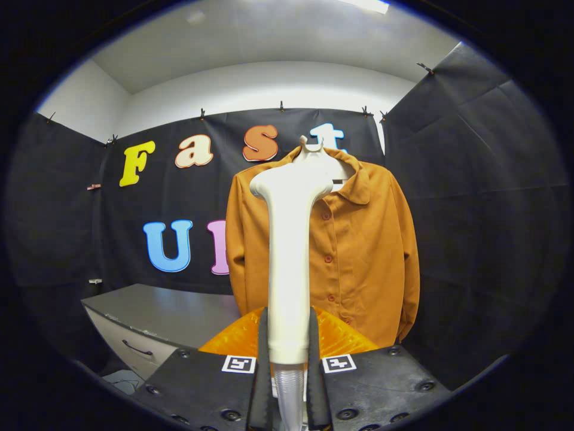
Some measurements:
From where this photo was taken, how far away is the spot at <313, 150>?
462mm
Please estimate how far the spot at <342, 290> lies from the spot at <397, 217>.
229mm
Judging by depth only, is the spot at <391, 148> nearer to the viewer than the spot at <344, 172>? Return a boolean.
False
